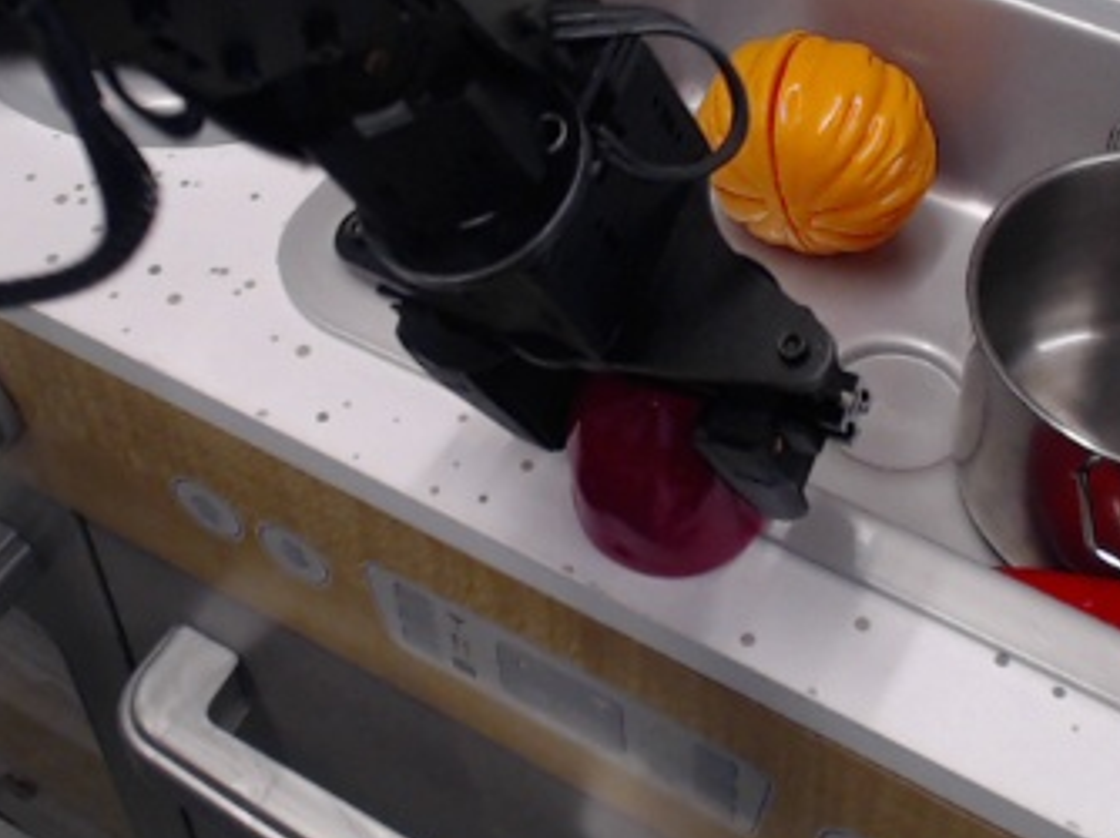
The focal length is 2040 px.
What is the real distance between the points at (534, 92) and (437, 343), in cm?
8.7
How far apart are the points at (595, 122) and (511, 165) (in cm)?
2.6
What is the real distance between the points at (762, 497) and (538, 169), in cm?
9.6
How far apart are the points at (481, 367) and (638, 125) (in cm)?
7.2
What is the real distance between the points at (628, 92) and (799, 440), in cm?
7.4
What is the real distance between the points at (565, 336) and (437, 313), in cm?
4.5
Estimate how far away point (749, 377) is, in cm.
34.0
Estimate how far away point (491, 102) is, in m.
0.303
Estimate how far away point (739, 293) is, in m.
0.348
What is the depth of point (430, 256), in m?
0.317
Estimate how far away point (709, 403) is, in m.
0.360
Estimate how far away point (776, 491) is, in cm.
36.9
